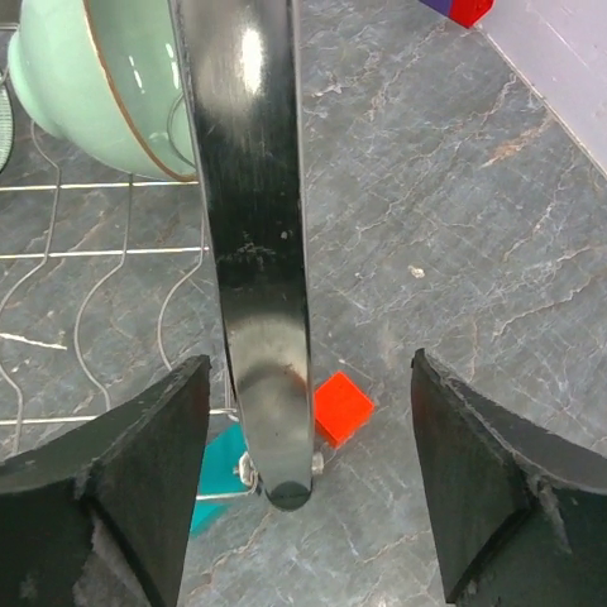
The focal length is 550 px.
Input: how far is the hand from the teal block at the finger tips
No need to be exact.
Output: Roughly 12 cm.
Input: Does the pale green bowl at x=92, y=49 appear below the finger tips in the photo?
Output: No.
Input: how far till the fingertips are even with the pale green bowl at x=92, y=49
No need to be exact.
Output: Roughly 12 cm.
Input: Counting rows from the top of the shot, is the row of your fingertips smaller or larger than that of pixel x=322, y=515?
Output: Smaller.
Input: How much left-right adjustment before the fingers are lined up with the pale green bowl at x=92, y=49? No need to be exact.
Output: 8 cm to the left.
